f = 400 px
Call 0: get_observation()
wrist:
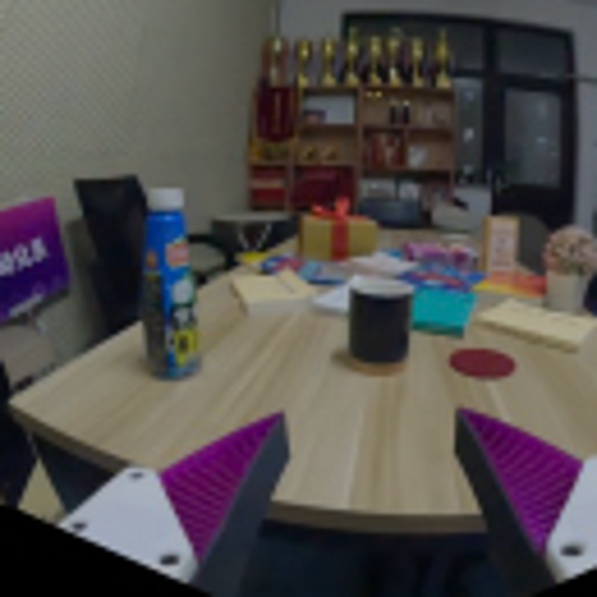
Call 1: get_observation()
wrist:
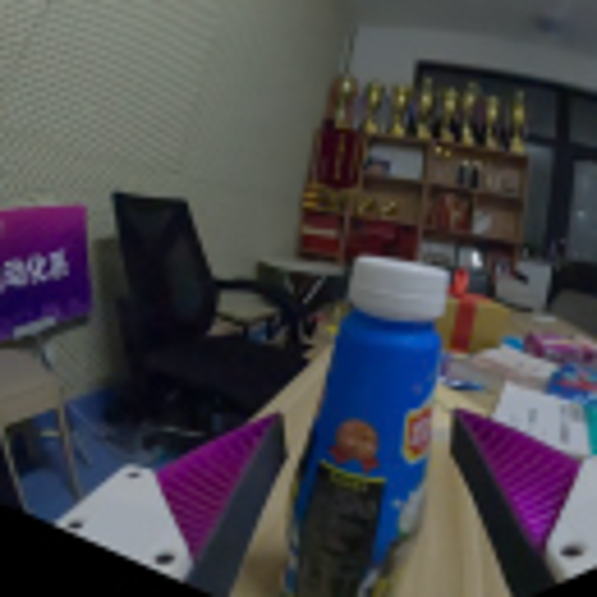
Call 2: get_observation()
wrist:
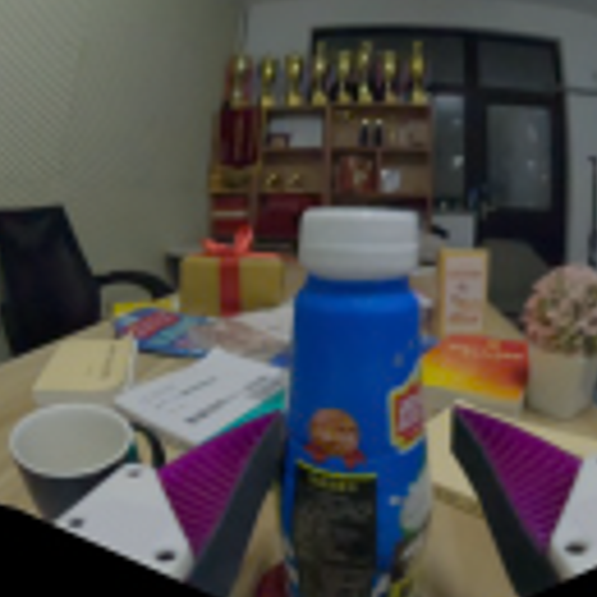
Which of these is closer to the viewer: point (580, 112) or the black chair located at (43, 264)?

The black chair located at (43, 264)

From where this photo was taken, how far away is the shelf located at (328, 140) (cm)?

307.8cm

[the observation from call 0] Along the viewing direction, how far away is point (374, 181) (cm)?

343.1cm

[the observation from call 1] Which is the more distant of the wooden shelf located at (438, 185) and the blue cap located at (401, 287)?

The wooden shelf

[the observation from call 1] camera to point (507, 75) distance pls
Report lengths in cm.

294.5cm

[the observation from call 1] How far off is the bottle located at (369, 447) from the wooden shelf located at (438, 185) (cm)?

332.8cm

